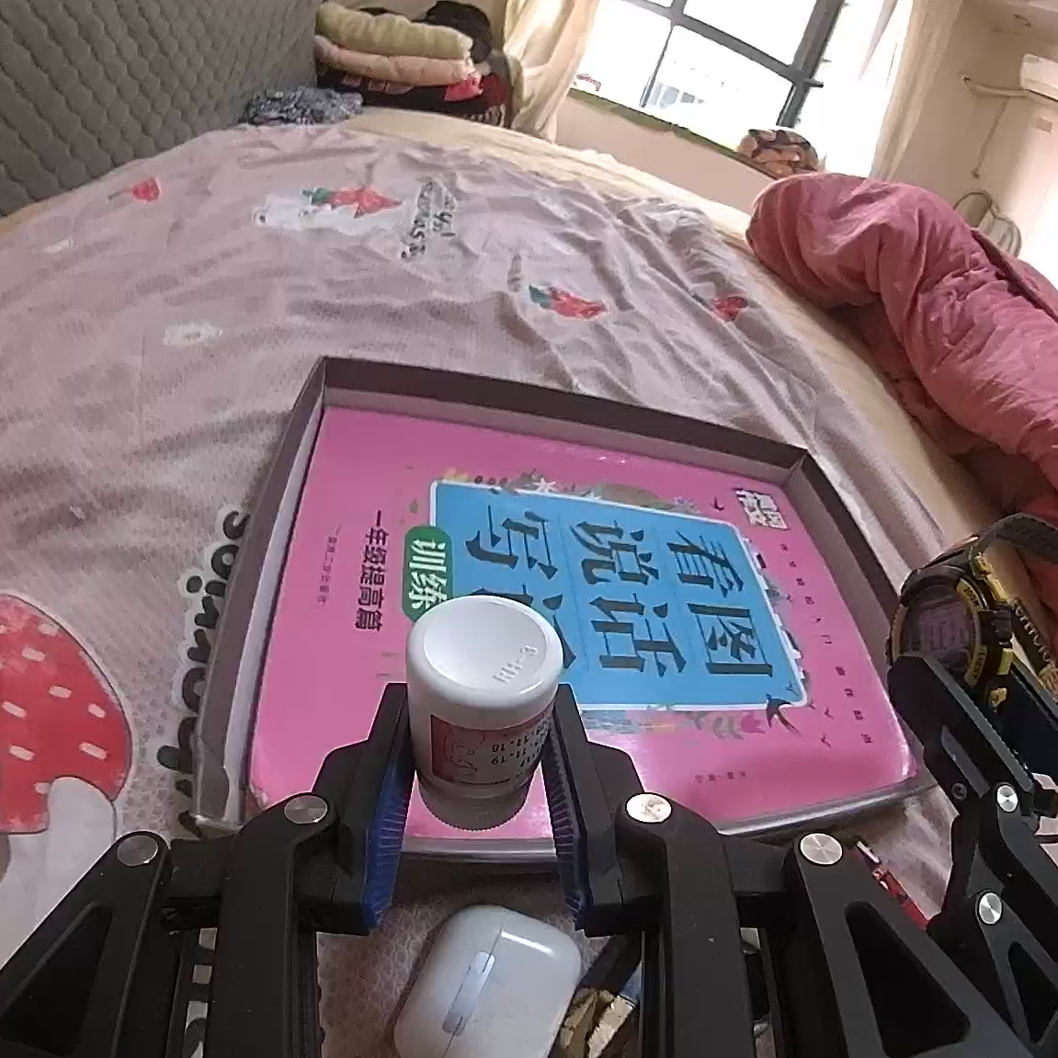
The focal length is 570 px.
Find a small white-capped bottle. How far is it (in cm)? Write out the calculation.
Location: (482, 706)
Opposite edges: (409, 713), (551, 713)
Apparent size = 551 - 409 = 142 px
Actual size ≈ 2.4 cm
Distance from the camera = focal length * actual size / apparent size = 570 * 2.4 / 142 = 9.6 cm
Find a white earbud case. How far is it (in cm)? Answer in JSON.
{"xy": [489, 1009], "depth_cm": 11.9}
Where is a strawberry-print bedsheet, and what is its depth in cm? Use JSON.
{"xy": [34, 384], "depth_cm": 23.2}
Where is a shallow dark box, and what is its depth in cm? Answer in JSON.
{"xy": [549, 398], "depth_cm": 29.4}
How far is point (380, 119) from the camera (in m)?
1.117
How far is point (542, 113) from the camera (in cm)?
188.2
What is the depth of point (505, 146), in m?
1.120
